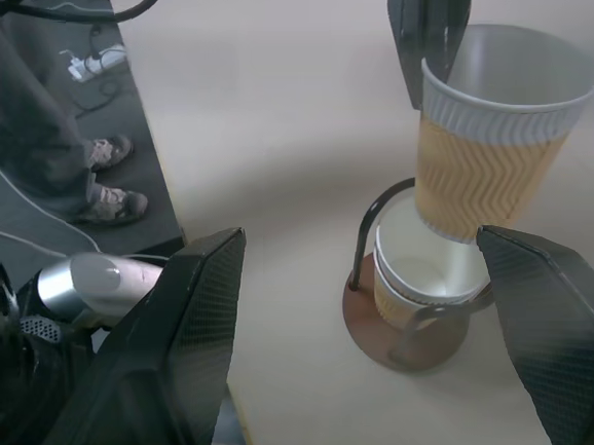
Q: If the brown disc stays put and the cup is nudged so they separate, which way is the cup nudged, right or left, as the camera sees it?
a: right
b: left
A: a
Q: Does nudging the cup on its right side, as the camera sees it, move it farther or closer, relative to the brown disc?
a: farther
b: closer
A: b
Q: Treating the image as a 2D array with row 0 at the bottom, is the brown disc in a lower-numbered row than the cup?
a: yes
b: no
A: a
